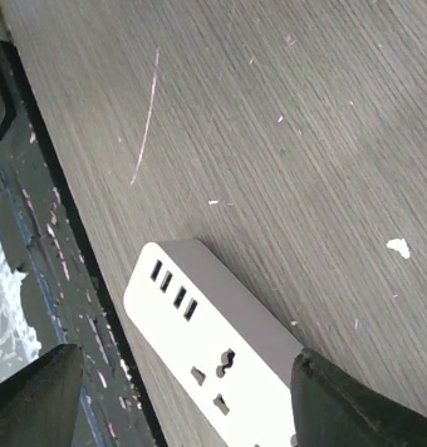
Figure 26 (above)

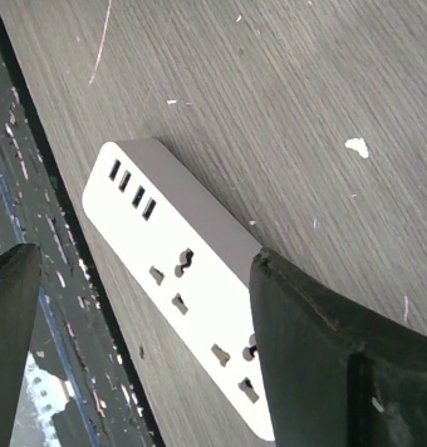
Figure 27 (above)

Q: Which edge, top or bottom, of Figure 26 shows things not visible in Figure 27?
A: top
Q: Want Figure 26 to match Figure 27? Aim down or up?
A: down
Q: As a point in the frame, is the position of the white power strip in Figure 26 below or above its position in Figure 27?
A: below
